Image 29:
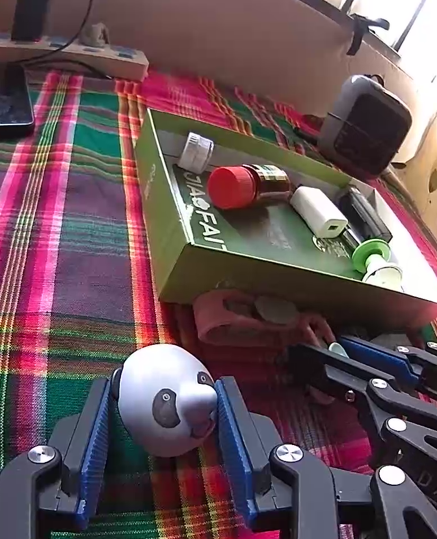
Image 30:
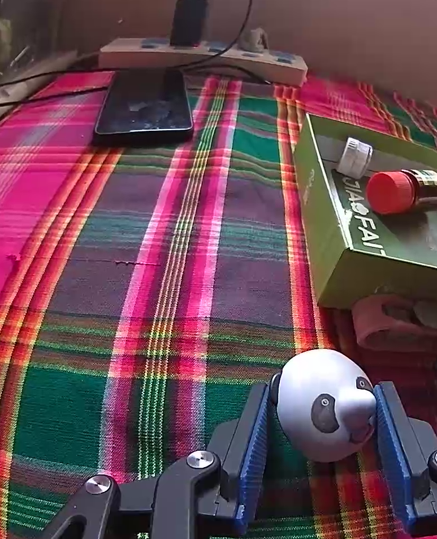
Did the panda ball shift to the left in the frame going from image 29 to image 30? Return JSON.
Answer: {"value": "no"}
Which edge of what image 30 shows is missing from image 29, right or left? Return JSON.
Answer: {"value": "left"}
